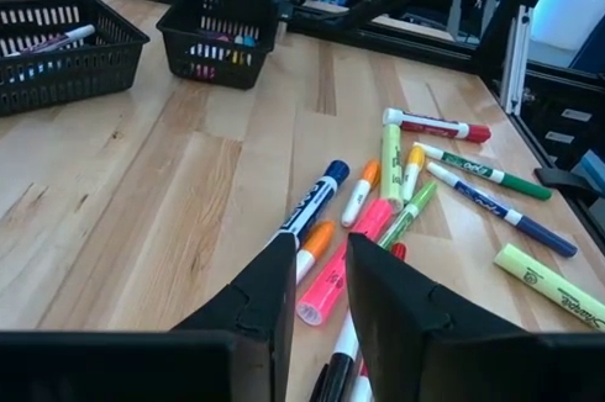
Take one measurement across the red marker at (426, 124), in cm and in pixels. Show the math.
Real size ~ 12.1 cm
Opposite edges: (383, 116), (490, 136)
Size in pixels = sqrt((490 - 383)**2 + (136 - 116)**2) = 109 px
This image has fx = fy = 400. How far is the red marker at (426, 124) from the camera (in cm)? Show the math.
Depth = focal length * real size / size in pixels = 400 * 12.1 / 109 = 44.4 cm
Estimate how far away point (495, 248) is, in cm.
31.3
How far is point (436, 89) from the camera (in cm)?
53.0
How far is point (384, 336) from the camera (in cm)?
7.7
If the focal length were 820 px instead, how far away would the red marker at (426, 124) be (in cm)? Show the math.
Depth = focal length * real size / size in pixels = 820 * 12.1 / 109 = 91.0 cm
